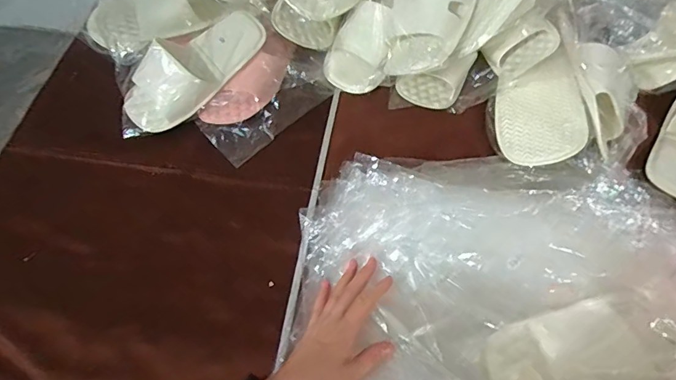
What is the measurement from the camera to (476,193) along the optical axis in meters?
0.49

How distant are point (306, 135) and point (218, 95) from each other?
0.14 m

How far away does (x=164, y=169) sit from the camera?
0.62 m

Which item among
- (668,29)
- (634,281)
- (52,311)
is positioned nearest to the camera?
(634,281)

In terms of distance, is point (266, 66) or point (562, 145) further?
point (266, 66)

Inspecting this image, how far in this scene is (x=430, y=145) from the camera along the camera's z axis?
636 millimetres

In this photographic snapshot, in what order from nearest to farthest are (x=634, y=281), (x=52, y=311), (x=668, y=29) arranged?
(x=634, y=281) → (x=52, y=311) → (x=668, y=29)

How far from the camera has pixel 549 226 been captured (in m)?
0.48

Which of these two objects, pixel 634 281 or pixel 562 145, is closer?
pixel 634 281

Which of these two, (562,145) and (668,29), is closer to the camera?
(562,145)

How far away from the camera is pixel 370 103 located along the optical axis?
0.67 m

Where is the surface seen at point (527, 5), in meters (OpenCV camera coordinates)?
(0.257, -0.251, 0.583)

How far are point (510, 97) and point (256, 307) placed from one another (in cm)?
44.7

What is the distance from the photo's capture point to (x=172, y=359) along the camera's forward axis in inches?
19.75

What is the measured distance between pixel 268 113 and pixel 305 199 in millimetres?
149

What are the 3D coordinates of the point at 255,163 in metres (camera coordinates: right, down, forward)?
(-0.116, -0.038, 0.625)

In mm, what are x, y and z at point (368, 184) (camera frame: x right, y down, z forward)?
(37, -7, 527)

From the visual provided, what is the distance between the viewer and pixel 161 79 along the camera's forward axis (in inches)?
24.68

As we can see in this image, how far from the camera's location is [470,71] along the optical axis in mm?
675

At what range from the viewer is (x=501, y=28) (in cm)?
58.3

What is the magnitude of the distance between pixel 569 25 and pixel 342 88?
0.33 m

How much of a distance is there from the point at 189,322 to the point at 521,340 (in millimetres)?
364

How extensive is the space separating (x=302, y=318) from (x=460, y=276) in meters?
0.19
